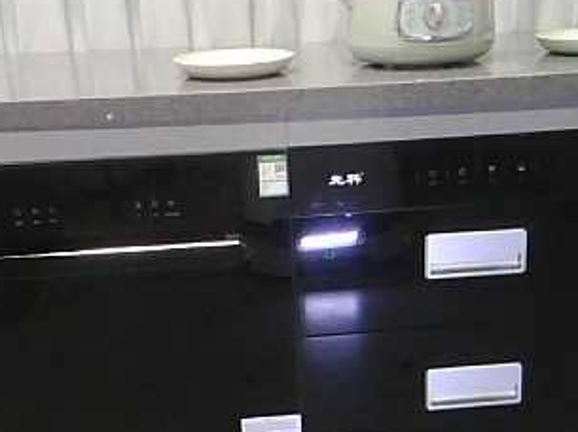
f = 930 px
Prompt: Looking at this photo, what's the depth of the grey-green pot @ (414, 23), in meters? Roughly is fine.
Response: Approximately 1.46 meters

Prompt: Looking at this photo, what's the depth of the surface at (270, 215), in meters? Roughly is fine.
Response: Approximately 1.44 meters

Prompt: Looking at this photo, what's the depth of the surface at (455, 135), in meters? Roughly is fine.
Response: Approximately 1.43 meters

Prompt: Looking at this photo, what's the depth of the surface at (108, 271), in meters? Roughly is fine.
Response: Approximately 1.44 meters

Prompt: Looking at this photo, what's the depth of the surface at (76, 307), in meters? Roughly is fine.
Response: Approximately 1.46 meters

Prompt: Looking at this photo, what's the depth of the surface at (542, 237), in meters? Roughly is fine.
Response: Approximately 1.49 meters

